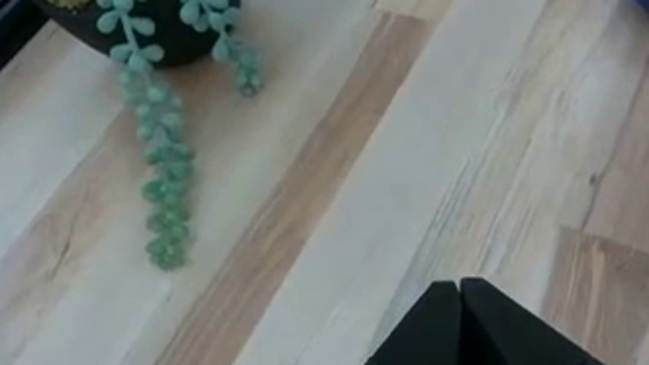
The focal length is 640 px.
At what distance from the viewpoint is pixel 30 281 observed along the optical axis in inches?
11.52

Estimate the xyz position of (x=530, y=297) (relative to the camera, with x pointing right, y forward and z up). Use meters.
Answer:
(0.075, 0.223, -0.042)

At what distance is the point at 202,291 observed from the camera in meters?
0.27

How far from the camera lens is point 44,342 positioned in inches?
10.79

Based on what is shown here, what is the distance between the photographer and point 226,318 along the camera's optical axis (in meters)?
0.26

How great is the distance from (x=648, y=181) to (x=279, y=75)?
6.98 inches

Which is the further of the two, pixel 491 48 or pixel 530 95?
pixel 491 48

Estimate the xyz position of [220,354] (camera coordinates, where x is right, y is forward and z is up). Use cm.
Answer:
(-3.9, 24.8, -6.6)

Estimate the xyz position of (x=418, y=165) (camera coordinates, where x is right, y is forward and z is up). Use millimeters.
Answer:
(40, 267, 7)

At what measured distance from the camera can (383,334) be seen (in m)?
0.23

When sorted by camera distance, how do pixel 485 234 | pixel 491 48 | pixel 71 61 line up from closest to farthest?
pixel 485 234, pixel 491 48, pixel 71 61

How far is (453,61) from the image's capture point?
0.29 meters

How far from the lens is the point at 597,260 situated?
0.22 metres

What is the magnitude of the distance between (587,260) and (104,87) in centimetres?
25.7

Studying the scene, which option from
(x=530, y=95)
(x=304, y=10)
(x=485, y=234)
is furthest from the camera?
(x=304, y=10)

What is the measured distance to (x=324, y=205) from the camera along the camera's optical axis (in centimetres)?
27.0

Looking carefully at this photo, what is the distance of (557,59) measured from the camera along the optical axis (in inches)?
10.87

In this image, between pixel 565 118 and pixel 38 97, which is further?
pixel 38 97

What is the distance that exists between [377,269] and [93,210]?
0.461ft

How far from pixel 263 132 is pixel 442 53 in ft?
0.30

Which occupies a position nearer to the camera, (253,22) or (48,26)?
(253,22)

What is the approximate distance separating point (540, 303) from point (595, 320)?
2.0 centimetres

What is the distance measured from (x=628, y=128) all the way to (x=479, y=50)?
0.08 meters
